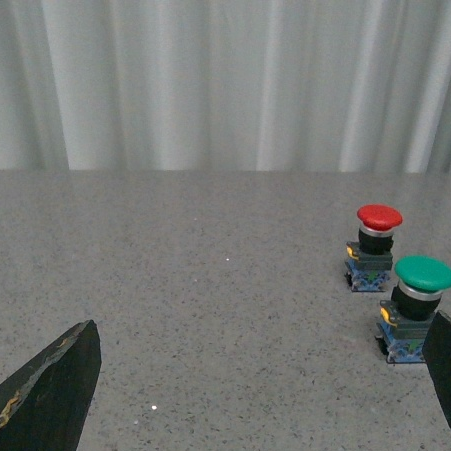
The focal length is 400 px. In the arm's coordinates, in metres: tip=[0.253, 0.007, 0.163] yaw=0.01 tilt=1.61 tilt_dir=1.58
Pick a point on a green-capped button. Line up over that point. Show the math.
Green-capped button: at (423, 272)
Where the gripper would land: below the image
Gap right in the image ≈ 0.130 m
Gap up in the image ≈ 0.147 m
Image right, in the arm's axes = (cos(yaw), sin(yaw)) = (cos(0.01), sin(0.01)) = (1.000, 0.010)
Image up, in the arm's axes = (-sin(yaw), cos(yaw)) = (-0.010, 1.000)
Move = gap right × image right + gap up × image up = 0.130 × (1.000, 0.010) + 0.147 × (-0.010, 1.000) = (0.129, 0.148) m
Goal = tip + move = (0.253, 0.007) + (0.129, 0.148) = (0.382, 0.155) m
Length of the move = √(0.129² + 0.148²) = 0.196 m
Lined up before the move (within 0.02 m)? 0.196 ≥ 0.02, so no
